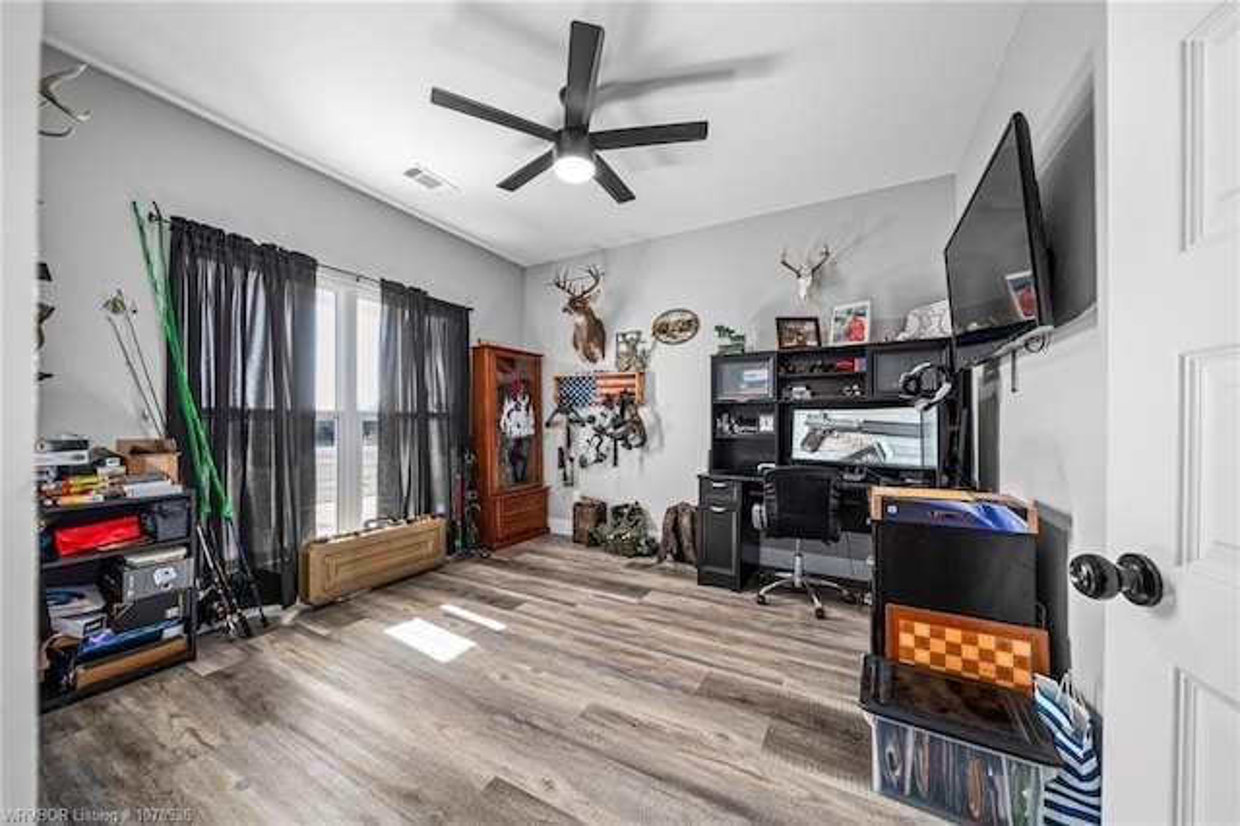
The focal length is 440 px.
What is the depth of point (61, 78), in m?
1.582
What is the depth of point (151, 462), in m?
2.148
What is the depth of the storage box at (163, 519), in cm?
207.8
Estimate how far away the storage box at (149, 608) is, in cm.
202.1
